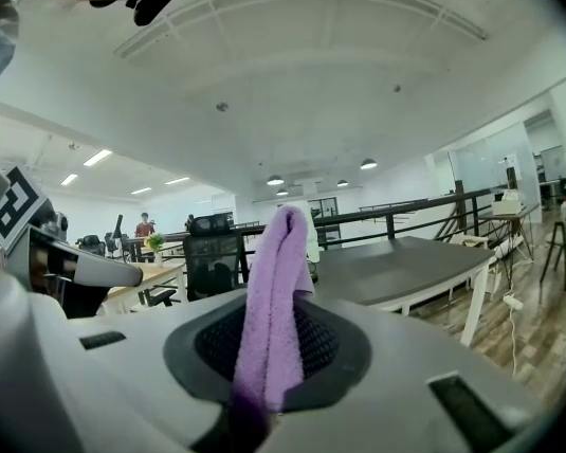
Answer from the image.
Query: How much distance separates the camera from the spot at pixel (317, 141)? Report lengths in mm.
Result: About 4327 mm.
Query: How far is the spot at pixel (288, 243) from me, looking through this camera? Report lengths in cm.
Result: Looks like 10.0 cm.
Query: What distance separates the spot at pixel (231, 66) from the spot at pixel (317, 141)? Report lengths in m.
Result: Just about 3.225 m.
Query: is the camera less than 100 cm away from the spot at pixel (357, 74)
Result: No
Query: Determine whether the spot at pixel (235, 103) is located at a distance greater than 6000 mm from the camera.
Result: No
